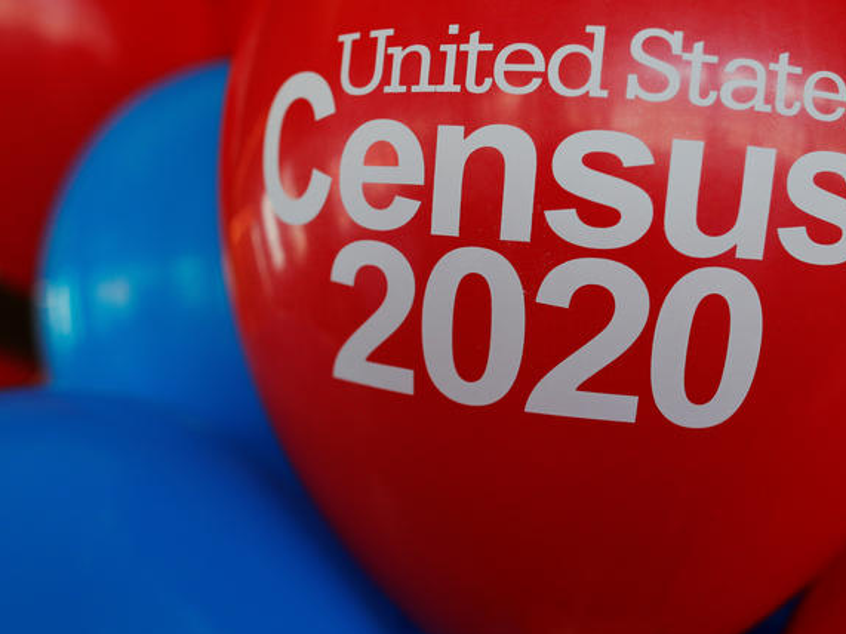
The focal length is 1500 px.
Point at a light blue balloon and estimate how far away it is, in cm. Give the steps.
Position in the image: (150, 265)
Endpoints: (144, 94), (156, 402)
Size in the image = sqrt((156 - 144)**2 + (402 - 94)**2) = 308 px
Real size ~ 13.0 cm
Depth = focal length * real size / size in the image = 1500 * 13.0 / 308 = 63.3 cm
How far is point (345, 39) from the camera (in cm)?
49.3
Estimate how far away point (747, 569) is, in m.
0.518
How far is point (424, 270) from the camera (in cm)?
48.2
